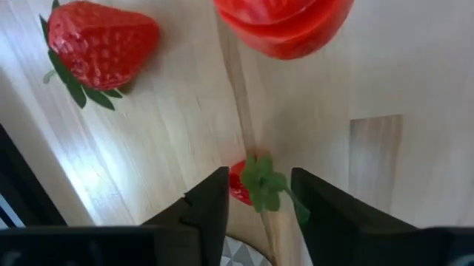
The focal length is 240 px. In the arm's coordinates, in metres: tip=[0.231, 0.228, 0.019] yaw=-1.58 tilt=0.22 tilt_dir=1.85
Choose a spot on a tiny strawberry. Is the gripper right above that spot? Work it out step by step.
Tiny strawberry: pixel (241, 184)
Where the gripper would land: (261, 177)
Offset right in the image ≈ -0.009 m
Offset up in the image ≈ -0.003 m
Image right, in the arm's axes = (cos(yaw), sin(yaw)) = (cos(-1.58), sin(-1.58)) = (-0.009, -1.000)
Image up, in the arm's axes = (-sin(yaw), cos(yaw)) = (1.000, -0.009)
Move = offset right × image right + offset up × image up = -0.009 × (-0.009, -1.000) + (-0.003) × (1.000, -0.009) = (-0.003, 0.009) m
Goal = tip + move = (0.231, 0.228) + (-0.003, 0.009) = (0.228, 0.237) m
Length of the move = √((-0.003)² + 0.009²) = 0.009 m
Lined up (within 0.02 m)? 0.009 < 0.02, so yes
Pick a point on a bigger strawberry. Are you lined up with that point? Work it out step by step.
Bigger strawberry: pixel (100, 45)
Where the gripper would land: (261, 177)
Offset right in the image ≈ -0.055 m
Offset up in the image ≈ 0.058 m
Image right, in the arm's axes = (cos(yaw), sin(yaw)) = (cos(-1.58), sin(-1.58)) = (-0.009, -1.000)
Image up, in the arm's axes = (-sin(yaw), cos(yaw)) = (1.000, -0.009)
Move = offset right × image right + offset up × image up = -0.055 × (-0.009, -1.000) + 0.058 × (1.000, -0.009) = (0.058, 0.054) m
Goal = tip + move = (0.231, 0.228) + (0.058, 0.054) = (0.289, 0.282) m
Length of the move = √(0.058² + 0.054²) = 0.079 m
Lined up (within 0.02 m)? 0.079 ≥ 0.02, so no
